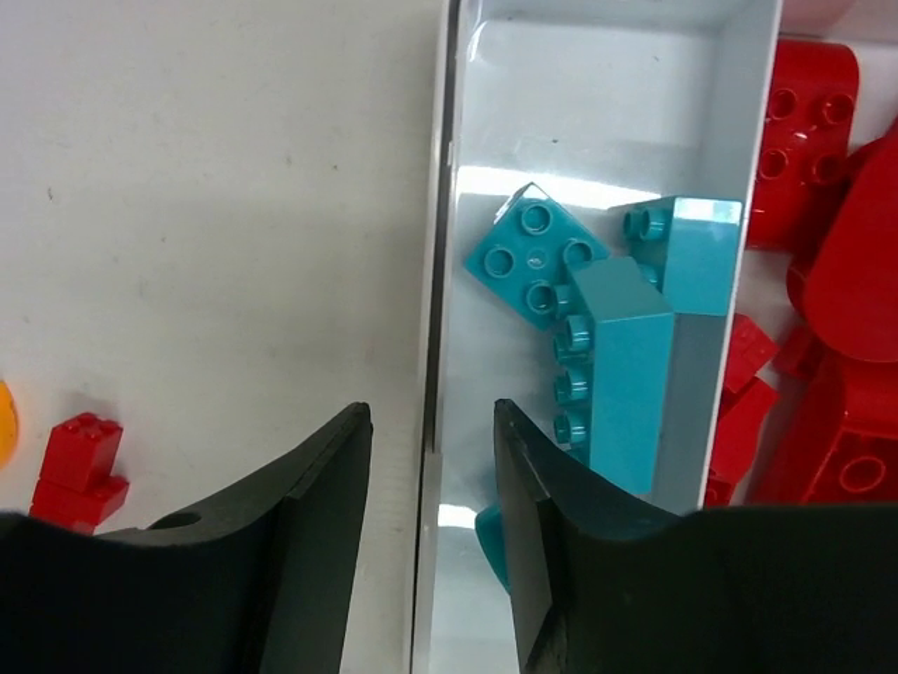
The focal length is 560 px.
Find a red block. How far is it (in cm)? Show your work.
Location: (82, 445)
Opposite edges: (69, 487), (93, 415)
Apparent size = sqrt((93 - 69)^2 + (487 - 415)^2) = 76 px
Actual size ≈ 2.5 cm
Depth = focal length * actual size / apparent size = 560 * 2.5 / 76 = 18.4 cm
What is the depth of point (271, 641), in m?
0.068
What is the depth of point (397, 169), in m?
0.182
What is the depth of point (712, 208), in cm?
15.0
